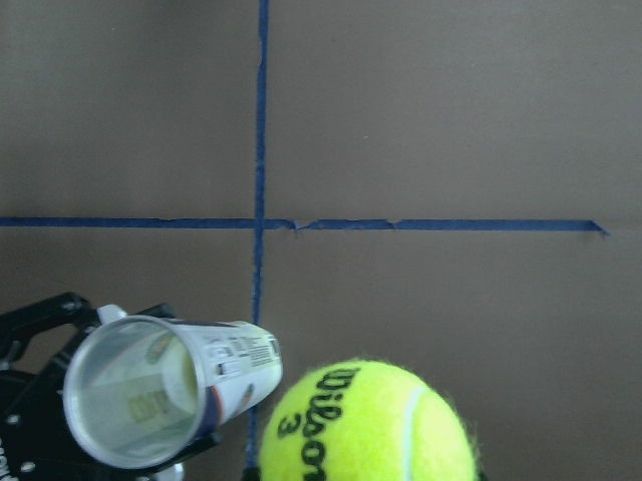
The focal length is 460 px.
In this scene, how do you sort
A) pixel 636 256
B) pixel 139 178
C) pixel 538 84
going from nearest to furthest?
pixel 636 256 < pixel 538 84 < pixel 139 178

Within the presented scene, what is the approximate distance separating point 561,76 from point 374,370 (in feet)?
1.308

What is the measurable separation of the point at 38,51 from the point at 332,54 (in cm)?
33.0

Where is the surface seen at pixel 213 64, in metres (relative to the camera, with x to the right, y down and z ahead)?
(-0.112, -0.181, 0.481)

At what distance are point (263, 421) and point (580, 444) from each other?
280 millimetres

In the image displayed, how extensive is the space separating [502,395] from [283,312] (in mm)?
211

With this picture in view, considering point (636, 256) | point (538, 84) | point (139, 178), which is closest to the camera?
point (636, 256)

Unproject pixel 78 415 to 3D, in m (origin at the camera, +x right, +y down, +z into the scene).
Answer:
(-0.128, 0.093, 0.244)

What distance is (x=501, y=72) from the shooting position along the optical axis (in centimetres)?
43.7

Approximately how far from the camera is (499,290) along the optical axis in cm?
41.8

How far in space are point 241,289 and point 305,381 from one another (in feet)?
1.009

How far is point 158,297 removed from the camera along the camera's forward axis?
0.464 metres

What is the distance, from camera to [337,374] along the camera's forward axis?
0.147 meters

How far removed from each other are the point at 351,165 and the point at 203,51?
0.658 feet

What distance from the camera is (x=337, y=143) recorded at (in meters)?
0.454

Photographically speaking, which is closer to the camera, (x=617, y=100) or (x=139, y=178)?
(x=617, y=100)

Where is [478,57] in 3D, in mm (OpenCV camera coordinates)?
(151, -173, 442)

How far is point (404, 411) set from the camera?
13.0cm

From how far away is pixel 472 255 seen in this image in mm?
424

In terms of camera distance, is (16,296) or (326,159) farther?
(16,296)

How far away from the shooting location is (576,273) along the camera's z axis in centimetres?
41.0

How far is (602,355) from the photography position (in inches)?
15.78

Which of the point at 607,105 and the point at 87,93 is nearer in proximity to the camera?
the point at 607,105
